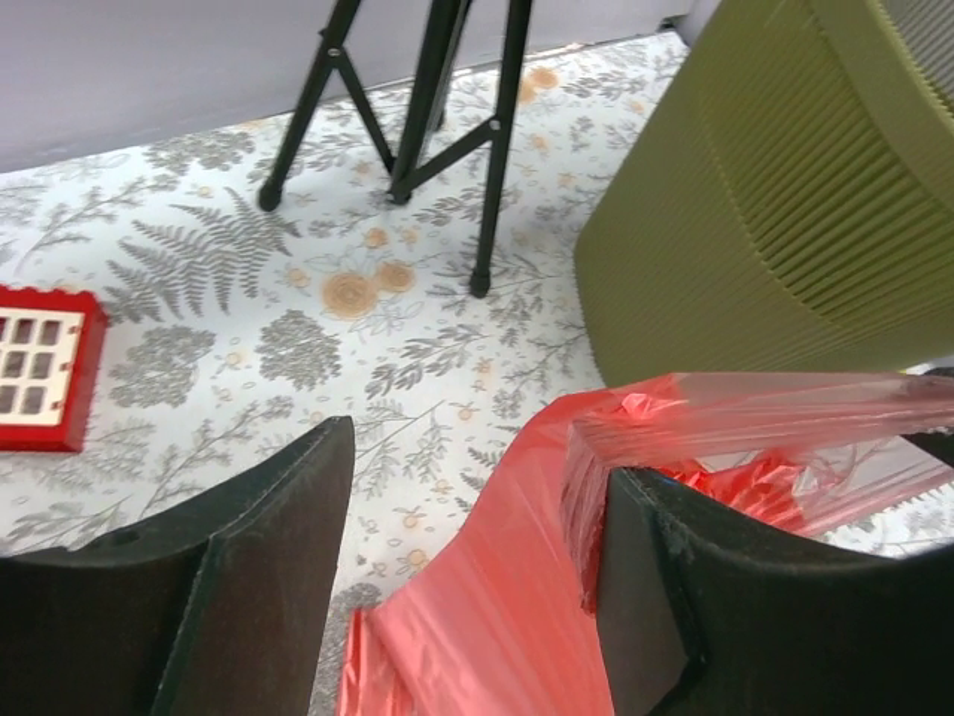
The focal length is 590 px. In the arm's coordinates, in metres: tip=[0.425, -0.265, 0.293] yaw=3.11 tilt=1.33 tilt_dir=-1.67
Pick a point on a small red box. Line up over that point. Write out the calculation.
Small red box: at (51, 328)
Going straight down, the gripper lands at: (356, 560)
Gap right in the picture: about -0.201 m
Gap up in the picture: about 0.124 m
Picture right, in the arm's axes = (cos(yaw), sin(yaw)) = (cos(3.11), sin(3.11)) = (-1.000, 0.032)
Picture up, in the arm's axes = (-sin(yaw), cos(yaw)) = (-0.032, -1.000)
Move = gap right * picture right + gap up * picture up = -0.201 * (-1.000, 0.032) + 0.124 * (-0.032, -1.000) = (0.197, -0.130) m
Target = tip + move = (0.425, -0.265) + (0.197, -0.130) = (0.622, -0.395) m
Length of the move = sqrt(0.197^2 + (-0.130)^2) = 0.236 m
Already lined up (within 0.02 m)? 0.236 >= 0.02, so no
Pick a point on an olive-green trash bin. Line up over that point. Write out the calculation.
Olive-green trash bin: at (769, 231)
Going straight down, the gripper lands at: (356, 560)
Gap right in the picture: about 0.173 m
Gap up in the picture: about 0.139 m
Picture right, in the arm's axes = (cos(yaw), sin(yaw)) = (cos(3.11), sin(3.11)) = (-1.000, 0.032)
Picture up, in the arm's axes = (-sin(yaw), cos(yaw)) = (-0.032, -1.000)
Move = gap right * picture right + gap up * picture up = 0.173 * (-1.000, 0.032) + 0.139 * (-0.032, -1.000) = (-0.177, -0.133) m
Target = tip + move = (0.425, -0.265) + (-0.177, -0.133) = (0.248, -0.398) m
Length of the move = sqrt((-0.177)^2 + (-0.133)^2) = 0.221 m
Already lined up (within 0.02 m)? 0.221 >= 0.02, so no
